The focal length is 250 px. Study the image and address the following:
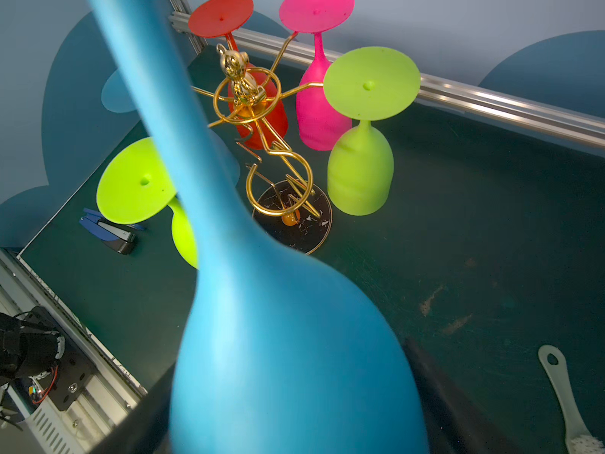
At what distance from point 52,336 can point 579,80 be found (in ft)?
3.206

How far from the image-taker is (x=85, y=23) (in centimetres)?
52.9

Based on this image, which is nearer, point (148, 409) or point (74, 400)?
point (148, 409)

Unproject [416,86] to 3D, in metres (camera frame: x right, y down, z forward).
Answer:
(0.088, -0.102, 0.193)

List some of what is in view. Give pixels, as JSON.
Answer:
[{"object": "gold wire wine glass rack", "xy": [245, 90]}]

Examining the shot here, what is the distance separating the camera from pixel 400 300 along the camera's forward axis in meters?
0.430

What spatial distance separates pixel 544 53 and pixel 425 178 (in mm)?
243

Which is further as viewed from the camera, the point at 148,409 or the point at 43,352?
the point at 43,352

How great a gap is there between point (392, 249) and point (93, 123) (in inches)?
30.55

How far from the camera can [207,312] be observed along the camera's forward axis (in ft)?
0.213

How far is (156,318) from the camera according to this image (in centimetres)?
47.6

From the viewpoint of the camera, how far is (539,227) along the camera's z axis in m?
0.439

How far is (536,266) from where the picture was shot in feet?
1.379

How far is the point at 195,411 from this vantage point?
0.202ft

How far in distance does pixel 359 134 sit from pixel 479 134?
1.334ft

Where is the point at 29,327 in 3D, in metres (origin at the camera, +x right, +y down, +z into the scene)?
(-0.468, 0.160, 0.438)

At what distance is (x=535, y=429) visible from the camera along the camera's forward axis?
35.7 centimetres

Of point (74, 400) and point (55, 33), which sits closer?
point (74, 400)
